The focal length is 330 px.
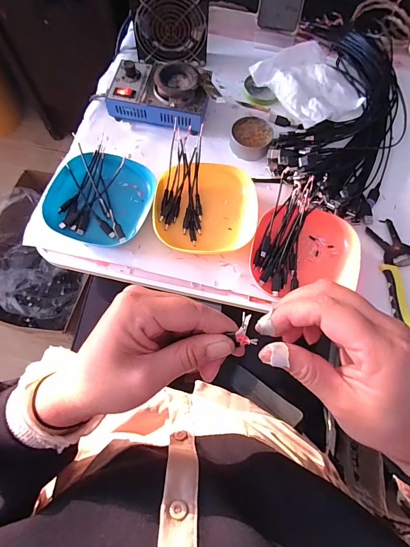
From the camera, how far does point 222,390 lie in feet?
1.407

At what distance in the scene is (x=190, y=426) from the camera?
0.311m

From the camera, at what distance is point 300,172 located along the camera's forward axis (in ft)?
1.488

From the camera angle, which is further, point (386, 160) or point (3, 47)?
point (3, 47)

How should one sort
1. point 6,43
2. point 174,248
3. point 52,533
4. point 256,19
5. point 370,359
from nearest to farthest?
point 370,359, point 52,533, point 174,248, point 256,19, point 6,43

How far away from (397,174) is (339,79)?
0.659ft

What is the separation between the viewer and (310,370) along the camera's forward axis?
7.77 inches

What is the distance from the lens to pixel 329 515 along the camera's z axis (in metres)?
0.225

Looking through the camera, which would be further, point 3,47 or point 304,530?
point 3,47

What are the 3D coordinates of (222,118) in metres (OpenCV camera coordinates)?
(0.030, -0.257, 0.538)

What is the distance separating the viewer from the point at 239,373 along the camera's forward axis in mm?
462

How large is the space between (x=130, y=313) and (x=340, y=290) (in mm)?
129

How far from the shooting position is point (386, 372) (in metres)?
0.174

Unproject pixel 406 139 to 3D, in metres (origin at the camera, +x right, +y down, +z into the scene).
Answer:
(0.325, -0.216, 0.524)

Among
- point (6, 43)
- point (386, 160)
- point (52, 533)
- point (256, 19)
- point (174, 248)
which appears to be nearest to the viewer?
point (52, 533)

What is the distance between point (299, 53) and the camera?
547 millimetres

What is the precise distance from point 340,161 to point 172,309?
1.375 feet

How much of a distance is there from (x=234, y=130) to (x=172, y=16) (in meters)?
0.200

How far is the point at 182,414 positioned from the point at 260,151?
0.390 meters

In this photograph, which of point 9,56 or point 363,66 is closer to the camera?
point 363,66

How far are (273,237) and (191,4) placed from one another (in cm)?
37.8

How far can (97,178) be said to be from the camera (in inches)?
18.54

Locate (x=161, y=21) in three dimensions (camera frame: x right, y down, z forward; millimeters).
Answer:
(-68, -396, 510)
